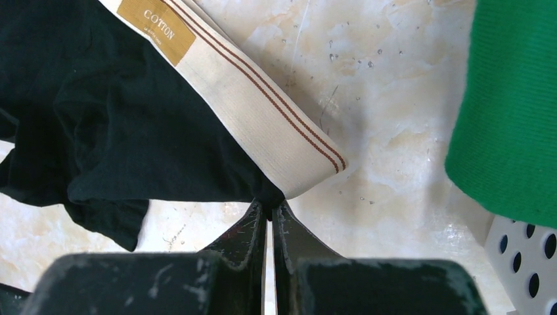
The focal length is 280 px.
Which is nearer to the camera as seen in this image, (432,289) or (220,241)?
(432,289)

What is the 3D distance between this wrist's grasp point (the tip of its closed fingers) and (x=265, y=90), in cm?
5.8

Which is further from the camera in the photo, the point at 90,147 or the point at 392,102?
the point at 90,147

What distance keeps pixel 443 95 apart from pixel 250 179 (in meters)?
0.109

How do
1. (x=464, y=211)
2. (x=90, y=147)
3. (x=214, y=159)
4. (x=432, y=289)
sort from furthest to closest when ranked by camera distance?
(x=90, y=147), (x=214, y=159), (x=464, y=211), (x=432, y=289)

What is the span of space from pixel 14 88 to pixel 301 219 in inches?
10.81

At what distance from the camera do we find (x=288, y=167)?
14.5cm

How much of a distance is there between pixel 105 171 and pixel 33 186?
84 mm

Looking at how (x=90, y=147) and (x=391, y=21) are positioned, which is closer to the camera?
(x=391, y=21)

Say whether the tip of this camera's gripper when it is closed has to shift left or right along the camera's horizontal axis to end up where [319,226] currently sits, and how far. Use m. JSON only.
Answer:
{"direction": "right", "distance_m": 0.029}

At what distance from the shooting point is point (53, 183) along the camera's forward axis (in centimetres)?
24.2

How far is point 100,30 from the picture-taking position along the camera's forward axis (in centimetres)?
20.7

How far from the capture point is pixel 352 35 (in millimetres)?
150

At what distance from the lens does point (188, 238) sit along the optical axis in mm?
215

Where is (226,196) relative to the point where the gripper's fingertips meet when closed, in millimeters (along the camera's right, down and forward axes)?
(-29, 3, 30)

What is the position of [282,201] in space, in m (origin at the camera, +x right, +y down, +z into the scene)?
(0.002, 0.019, 0.128)

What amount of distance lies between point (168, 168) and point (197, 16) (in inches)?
3.84

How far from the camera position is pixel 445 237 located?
0.498ft

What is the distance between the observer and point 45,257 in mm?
287

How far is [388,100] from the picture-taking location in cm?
14.9

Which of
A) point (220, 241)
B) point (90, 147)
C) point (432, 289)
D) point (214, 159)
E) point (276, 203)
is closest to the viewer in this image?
point (432, 289)

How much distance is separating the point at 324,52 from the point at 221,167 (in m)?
0.092

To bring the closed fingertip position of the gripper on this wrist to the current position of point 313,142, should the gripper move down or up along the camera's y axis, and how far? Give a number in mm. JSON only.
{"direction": "up", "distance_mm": 29}

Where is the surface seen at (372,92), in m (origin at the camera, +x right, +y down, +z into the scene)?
(0.050, -0.036, 0.152)

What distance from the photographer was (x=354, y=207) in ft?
0.545

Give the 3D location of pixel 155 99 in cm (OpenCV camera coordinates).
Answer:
(-8.7, -4.2, 19.9)

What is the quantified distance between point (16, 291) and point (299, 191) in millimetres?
378
